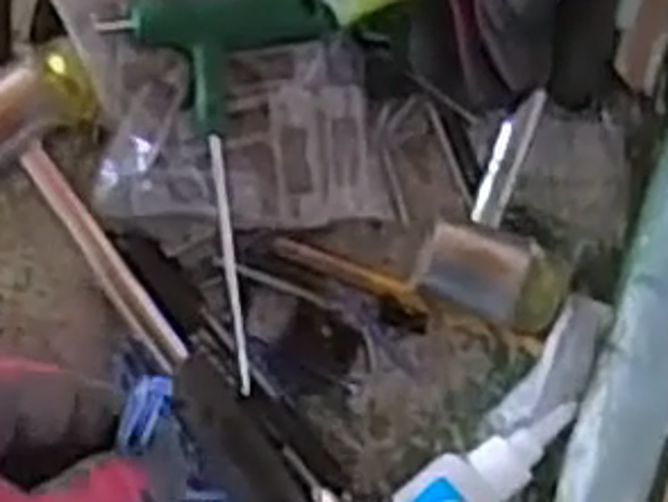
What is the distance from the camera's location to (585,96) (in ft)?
1.967

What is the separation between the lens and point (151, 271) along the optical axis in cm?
57.3

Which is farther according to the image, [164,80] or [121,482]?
[164,80]

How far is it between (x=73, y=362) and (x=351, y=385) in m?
0.110

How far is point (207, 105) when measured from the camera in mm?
568

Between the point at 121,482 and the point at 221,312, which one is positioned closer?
the point at 121,482

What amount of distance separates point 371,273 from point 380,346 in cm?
3.0

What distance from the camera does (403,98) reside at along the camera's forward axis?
59.5 centimetres

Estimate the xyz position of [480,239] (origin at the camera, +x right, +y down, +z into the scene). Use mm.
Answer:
(55, -4, 568)

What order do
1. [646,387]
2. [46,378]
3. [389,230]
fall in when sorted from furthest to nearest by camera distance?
[389,230]
[646,387]
[46,378]

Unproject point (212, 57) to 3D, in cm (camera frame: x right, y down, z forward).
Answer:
(-4.6, -7.4, 56.6)

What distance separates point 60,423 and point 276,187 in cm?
17.4

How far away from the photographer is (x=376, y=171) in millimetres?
594

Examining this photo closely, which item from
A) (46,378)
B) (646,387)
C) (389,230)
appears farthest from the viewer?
(389,230)

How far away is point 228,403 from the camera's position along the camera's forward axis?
0.570 meters

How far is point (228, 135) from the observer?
1.920ft

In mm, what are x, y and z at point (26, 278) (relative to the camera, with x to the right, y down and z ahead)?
(-121, 11, 582)

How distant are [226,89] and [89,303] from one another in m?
0.101

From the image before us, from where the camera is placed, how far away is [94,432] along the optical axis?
0.447 m

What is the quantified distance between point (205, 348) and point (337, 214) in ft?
0.241

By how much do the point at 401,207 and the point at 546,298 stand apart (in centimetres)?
6.8

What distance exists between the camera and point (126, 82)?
56.5cm

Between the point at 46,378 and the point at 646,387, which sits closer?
the point at 46,378
